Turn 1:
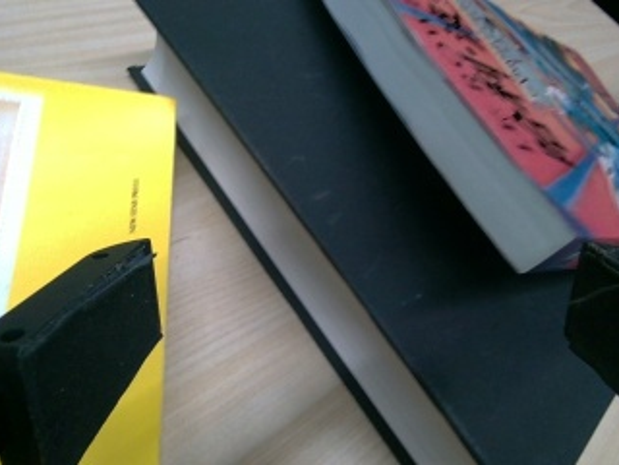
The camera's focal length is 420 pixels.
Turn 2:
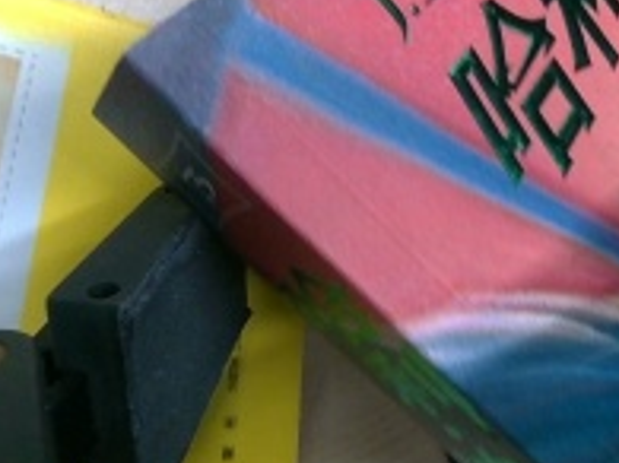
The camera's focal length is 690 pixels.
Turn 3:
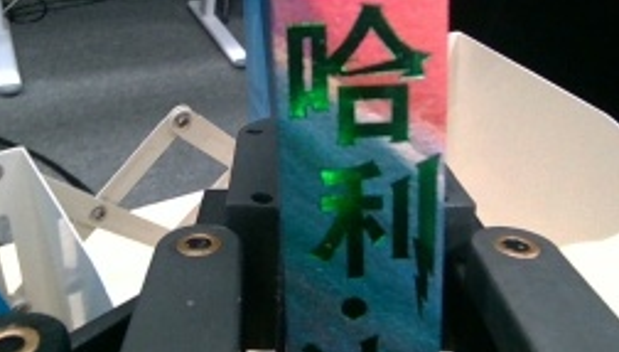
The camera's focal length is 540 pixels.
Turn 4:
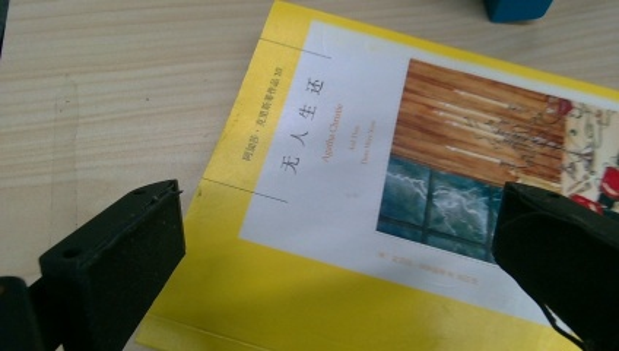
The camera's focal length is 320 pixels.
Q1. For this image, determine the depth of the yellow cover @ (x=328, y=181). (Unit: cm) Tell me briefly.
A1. The depth is 12.5 centimetres.

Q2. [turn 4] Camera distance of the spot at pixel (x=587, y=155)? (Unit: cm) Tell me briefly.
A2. About 13.3 centimetres.

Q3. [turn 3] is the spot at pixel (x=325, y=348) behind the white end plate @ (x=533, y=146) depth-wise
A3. no

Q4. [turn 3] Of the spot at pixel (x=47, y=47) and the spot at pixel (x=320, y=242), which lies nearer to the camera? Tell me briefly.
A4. Closer: the spot at pixel (x=320, y=242)

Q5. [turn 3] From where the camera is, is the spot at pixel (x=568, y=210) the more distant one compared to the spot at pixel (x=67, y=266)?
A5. yes

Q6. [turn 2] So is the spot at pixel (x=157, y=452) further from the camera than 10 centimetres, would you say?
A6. no

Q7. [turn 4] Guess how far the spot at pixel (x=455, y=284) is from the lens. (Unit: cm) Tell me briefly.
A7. Maybe 11.3 centimetres.

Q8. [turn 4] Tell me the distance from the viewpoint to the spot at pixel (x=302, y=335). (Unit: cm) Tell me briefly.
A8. It's 10.6 centimetres away.

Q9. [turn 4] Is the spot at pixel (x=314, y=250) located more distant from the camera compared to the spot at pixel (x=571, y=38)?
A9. no

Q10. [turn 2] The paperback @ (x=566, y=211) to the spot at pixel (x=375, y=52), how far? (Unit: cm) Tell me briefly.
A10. Best guess: 3.0 centimetres.

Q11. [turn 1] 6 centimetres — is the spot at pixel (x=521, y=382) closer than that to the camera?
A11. no

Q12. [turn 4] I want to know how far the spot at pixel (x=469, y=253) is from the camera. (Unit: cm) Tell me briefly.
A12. Depth: 11.7 centimetres.

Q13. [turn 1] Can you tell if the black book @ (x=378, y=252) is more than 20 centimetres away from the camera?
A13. no

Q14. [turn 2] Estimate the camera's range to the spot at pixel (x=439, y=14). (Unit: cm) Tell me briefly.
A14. Its depth is about 7.7 centimetres.

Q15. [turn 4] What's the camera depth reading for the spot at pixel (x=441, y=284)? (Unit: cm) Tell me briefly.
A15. The spot at pixel (x=441, y=284) sits about 11.3 centimetres away.

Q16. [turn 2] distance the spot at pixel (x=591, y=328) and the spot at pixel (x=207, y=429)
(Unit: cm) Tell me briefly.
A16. Roughly 5.6 centimetres.

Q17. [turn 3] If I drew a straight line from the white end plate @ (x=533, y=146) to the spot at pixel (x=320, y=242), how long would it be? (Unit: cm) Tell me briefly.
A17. Around 27.1 centimetres.

